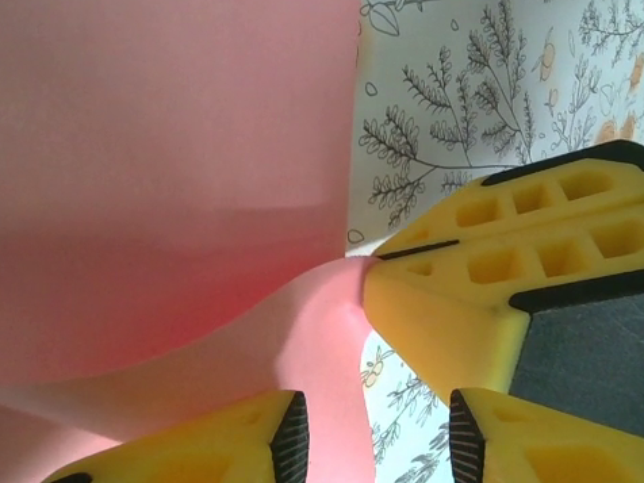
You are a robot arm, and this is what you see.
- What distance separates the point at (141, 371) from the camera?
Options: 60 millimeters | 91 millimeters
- 91 millimeters
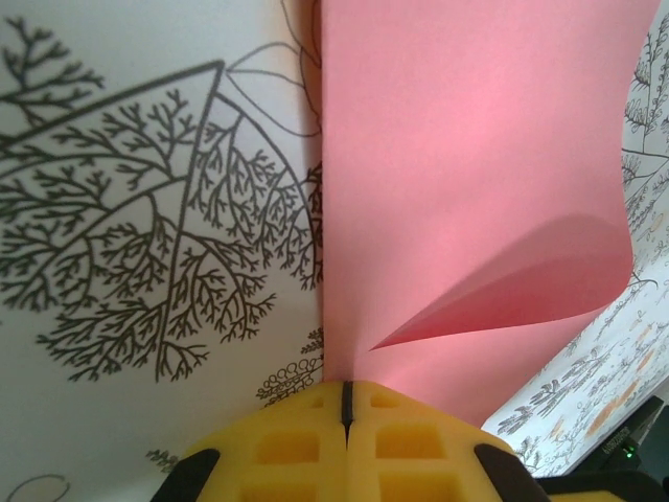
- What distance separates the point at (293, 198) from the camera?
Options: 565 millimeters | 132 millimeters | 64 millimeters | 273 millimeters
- 64 millimeters
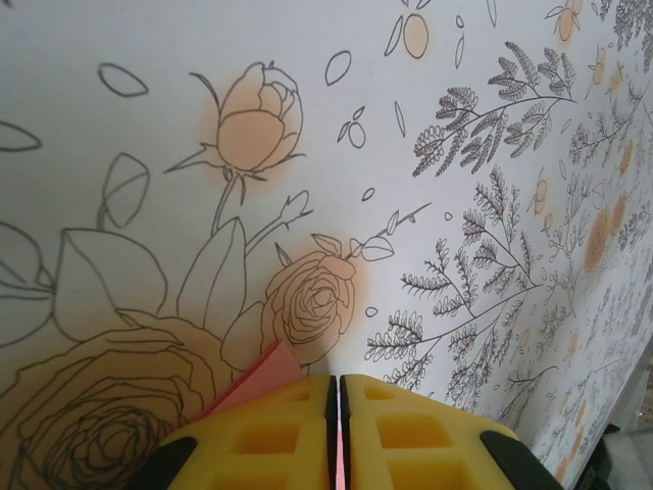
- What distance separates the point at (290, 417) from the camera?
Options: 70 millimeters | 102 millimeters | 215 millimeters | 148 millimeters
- 70 millimeters
